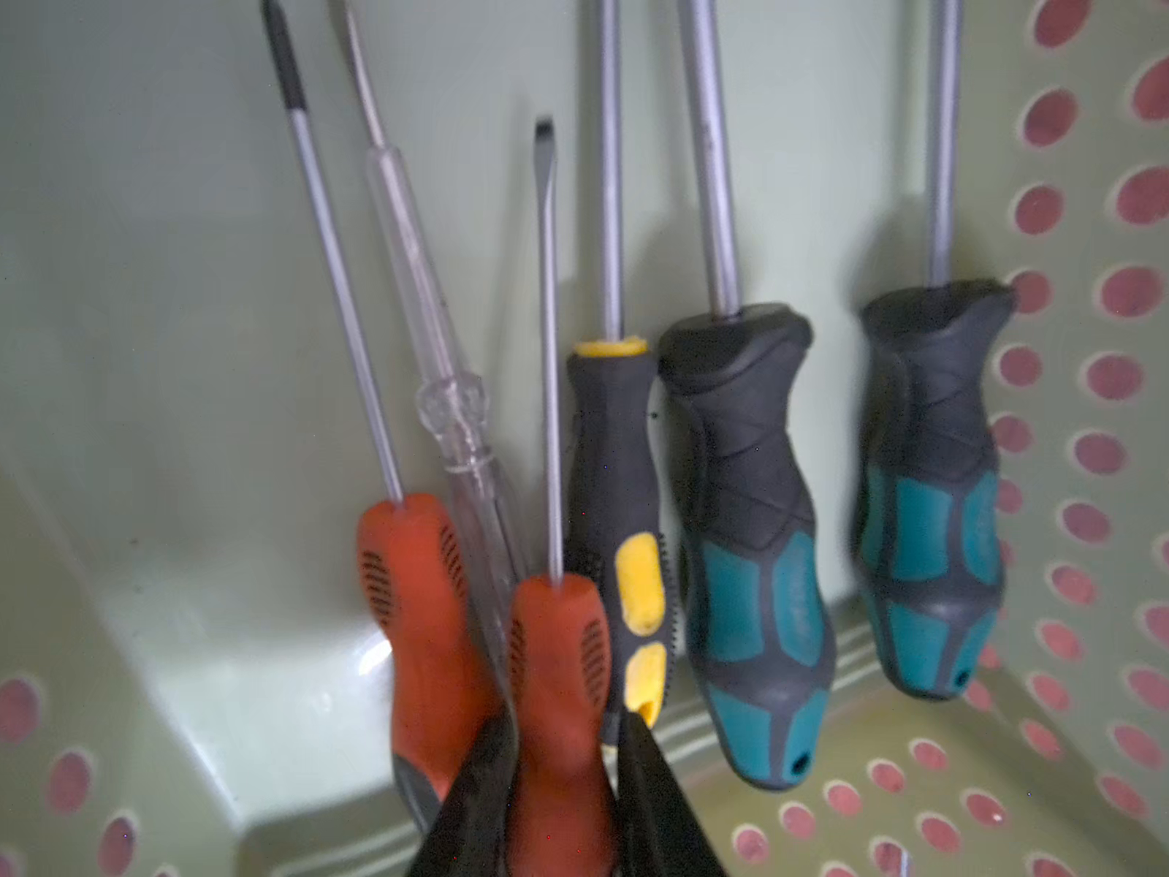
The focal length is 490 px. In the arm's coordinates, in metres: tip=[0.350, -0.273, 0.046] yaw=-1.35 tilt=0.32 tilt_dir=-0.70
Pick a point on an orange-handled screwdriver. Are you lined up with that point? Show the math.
Orange-handled screwdriver: at (569, 808)
Spot straight below the gripper: (569, 723)
Offset right in the image ~ -0.006 m
Offset up in the image ~ 0.004 m
Image right, in the arm's axes = (cos(yaw), sin(yaw)) = (cos(-1.35), sin(-1.35)) = (0.219, -0.976)
Image up, in the arm's axes = (-sin(yaw), cos(yaw)) = (0.976, 0.219)
Move = offset right * image right + offset up * image up = -0.006 * (0.219, -0.976) + 0.004 * (0.976, 0.219) = (0.003, 0.007) m
Target = tip + move = (0.350, -0.273) + (0.003, 0.007) = (0.353, -0.266) m
Distance to move = sqrt(0.003**2 + 0.007**2) = 0.008 m
Lined up (within 0.02 m)? 0.008 < 0.02, so yes
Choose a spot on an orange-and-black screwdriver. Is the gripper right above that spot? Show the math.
Orange-and-black screwdriver: at (408, 546)
Spot straight below the gripper: (569, 723)
Offset right in the image ~ -0.027 m
Offset up in the image ~ 0.033 m
Image right, in the arm's axes = (cos(yaw), sin(yaw)) = (cos(-1.35), sin(-1.35)) = (0.219, -0.976)
Image up, in the arm's axes = (-sin(yaw), cos(yaw)) = (0.976, 0.219)
Move = offset right * image right + offset up * image up = -0.027 * (0.219, -0.976) + 0.033 * (0.976, 0.219) = (0.026, 0.034) m
Target = tip + move = (0.350, -0.273) + (0.026, 0.034) = (0.376, -0.239) m
Distance to move = sqrt(0.026**2 + 0.034**2) = 0.043 m
Lined up (within 0.02 m)? 0.043 >= 0.02, so no
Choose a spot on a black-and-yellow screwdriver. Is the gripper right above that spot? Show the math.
Black-and-yellow screwdriver: at (612, 488)
Spot straight below the gripper: (569, 723)
Offset right in the image ~ 0.011 m
Offset up in the image ~ 0.041 m
Image right, in the arm's axes = (cos(yaw), sin(yaw)) = (cos(-1.35), sin(-1.35)) = (0.219, -0.976)
Image up, in the arm's axes = (-sin(yaw), cos(yaw)) = (0.976, 0.219)
Move = offset right * image right + offset up * image up = 0.011 * (0.219, -0.976) + 0.041 * (0.976, 0.219) = (0.042, -0.002) m
Target = tip + move = (0.350, -0.273) + (0.042, -0.002) = (0.392, -0.275) m
Distance to move = sqrt(0.042**2 + (-0.002)**2) = 0.042 m
Lined up (within 0.02 m)? 0.042 >= 0.02, so no
